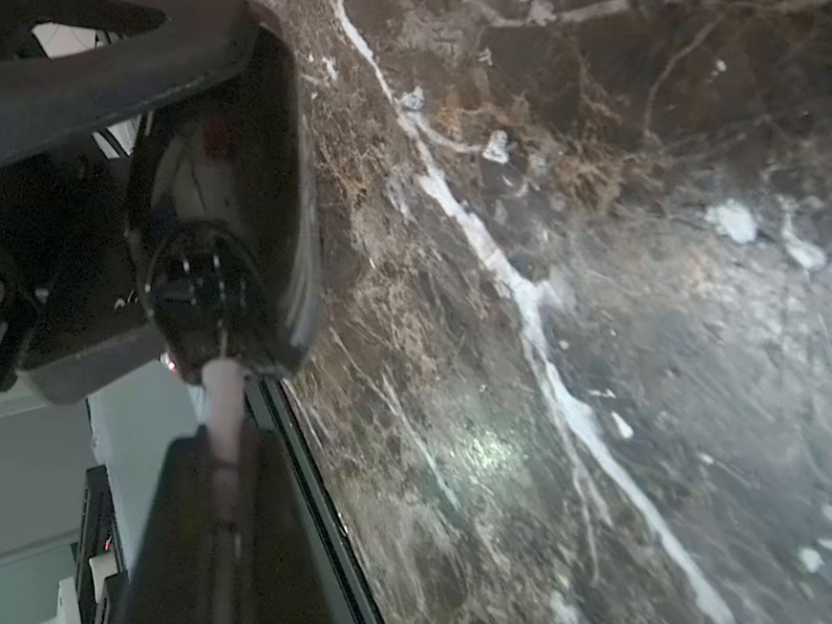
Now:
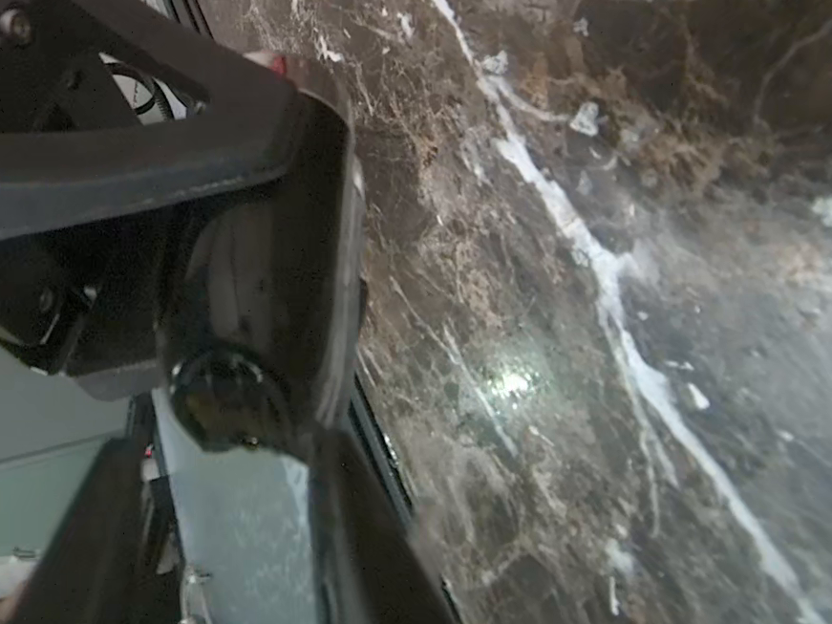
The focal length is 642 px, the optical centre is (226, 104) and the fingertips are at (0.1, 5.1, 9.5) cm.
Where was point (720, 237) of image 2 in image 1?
[626, 255]
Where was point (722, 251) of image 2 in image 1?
[630, 270]
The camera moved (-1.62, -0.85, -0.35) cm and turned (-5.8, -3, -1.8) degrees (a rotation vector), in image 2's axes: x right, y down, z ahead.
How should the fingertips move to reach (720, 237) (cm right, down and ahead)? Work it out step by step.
In image 1: (626, 255)
Lens distortion: small
Without the rotation = (626, 255) rotated by (5.8, 3, 1.8) degrees = (662, 205)
Parallax in x = 662 - 720 = -58 px
Pixels from centre = 662 - 226 = 436 px
Depth = (focal length * move right - pixels from centre * move ahead) / parallax = (642 * (-1.62) - 436 * (-0.35)) / (-58) = (-1040.04 - (-152.6)) / (-58) = -887.44 / (-58) = 15.3 cm
Right of the camera ≈ 11.8 cm
Down from the camera ≈ 3.0 cm
From the fingertips = (right, down, depth) - fingertips = (11.8, 3.0, 15.3) - (0.1, 5.1, 9.5) = (11.7, -2.1, 5.8) cm
Between the fingers? no
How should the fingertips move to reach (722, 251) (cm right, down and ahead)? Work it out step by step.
In image 1: (630, 270)
Lens distortion: small
Without the rotation = (630, 270) rotated by (5.8, 3, 1.8) degrees = (664, 220)
Parallax in x = 664 - 722 = -58 px
Pixels from centre = 664 - 226 = 438 px
Depth = (focal length * move right - pixels from centre * move ahead) / parallax = (642 * (-1.62) - 438 * (-0.35)) / (-58) = (-1040.04 - (-153.3)) / (-58) = -886.74 / (-58) = 15.3 cm
Right of the camera ≈ 11.8 cm
Down from the camera ≈ 3.3 cm
From the fingertips = (right, down, depth) - fingertips = (11.8, 3.3, 15.3) - (0.1, 5.1, 9.5) = (11.7, -1.8, 5.8) cm
Between the fingers? no
